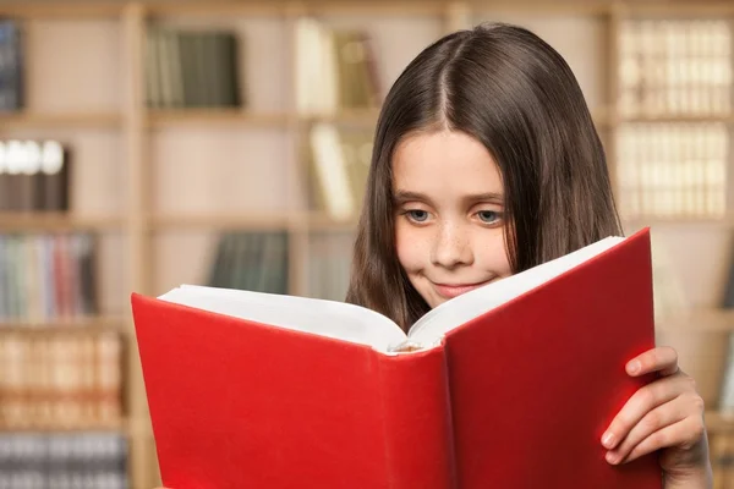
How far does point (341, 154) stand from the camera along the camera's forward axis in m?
3.71

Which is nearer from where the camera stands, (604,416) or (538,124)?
(604,416)

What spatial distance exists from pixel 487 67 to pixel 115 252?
10.2 ft

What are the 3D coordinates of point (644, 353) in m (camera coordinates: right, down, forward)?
(0.26, 0.10, 0.92)

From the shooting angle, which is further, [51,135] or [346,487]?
[51,135]

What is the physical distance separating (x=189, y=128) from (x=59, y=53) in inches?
23.6

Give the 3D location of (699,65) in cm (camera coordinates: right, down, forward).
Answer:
(124, -67, 373)

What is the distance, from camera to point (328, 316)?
90cm

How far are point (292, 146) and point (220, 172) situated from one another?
32cm

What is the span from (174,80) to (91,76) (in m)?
0.47

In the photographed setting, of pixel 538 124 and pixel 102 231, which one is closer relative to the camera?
pixel 538 124

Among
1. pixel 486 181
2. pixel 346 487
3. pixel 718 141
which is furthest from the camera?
pixel 718 141

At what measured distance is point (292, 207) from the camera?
13.0ft

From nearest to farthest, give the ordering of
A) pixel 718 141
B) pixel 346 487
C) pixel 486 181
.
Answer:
pixel 346 487, pixel 486 181, pixel 718 141

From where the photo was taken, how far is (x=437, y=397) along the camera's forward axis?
80 centimetres

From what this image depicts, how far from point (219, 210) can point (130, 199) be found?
1.28ft

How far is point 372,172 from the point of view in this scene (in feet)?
3.95

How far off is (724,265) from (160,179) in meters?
2.33

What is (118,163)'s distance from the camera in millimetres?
3998

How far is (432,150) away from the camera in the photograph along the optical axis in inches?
43.0

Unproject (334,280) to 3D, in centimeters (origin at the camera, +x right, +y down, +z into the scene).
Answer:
(-12, 14, 375)

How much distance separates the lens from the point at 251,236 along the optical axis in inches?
148

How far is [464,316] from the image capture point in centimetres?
87
